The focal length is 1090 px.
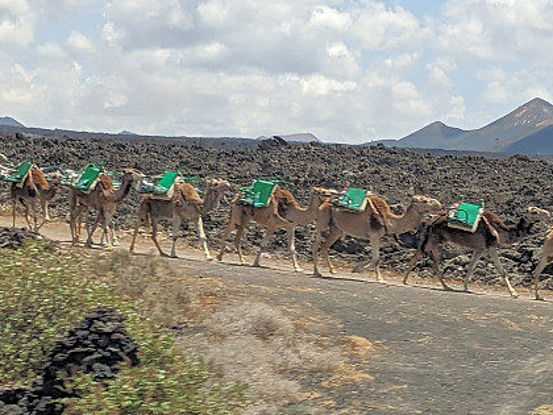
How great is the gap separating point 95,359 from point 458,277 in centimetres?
1810

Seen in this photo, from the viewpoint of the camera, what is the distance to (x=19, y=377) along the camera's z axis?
44.7ft

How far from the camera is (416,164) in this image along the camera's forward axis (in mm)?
63802

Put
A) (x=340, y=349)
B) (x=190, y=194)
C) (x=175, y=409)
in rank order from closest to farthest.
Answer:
(x=175, y=409), (x=340, y=349), (x=190, y=194)

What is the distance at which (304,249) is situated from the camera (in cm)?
3402

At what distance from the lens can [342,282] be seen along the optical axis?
22.5 m

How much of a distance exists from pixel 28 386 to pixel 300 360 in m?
3.49

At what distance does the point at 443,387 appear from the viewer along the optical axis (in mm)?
13472

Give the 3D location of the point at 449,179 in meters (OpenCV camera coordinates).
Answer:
(8.55, -1.37, 53.46)

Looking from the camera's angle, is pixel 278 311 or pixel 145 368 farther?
pixel 278 311

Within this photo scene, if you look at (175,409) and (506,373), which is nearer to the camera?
(175,409)

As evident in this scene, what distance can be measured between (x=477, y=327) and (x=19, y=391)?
753cm

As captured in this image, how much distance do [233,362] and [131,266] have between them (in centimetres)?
535

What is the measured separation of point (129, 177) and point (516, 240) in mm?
9525

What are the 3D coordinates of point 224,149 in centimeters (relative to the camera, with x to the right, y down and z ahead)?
(-360, -402, 7632)

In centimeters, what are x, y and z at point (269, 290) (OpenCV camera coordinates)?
(-12, 144, 1893)

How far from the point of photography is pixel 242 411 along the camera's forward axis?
1234 cm

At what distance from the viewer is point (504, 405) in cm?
1266

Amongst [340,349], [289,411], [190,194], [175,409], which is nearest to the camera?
[175,409]

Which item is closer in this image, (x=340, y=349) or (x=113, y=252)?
(x=340, y=349)

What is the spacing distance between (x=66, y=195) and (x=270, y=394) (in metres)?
32.2

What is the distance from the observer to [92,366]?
12.5 meters

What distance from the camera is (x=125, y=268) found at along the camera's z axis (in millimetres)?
18578
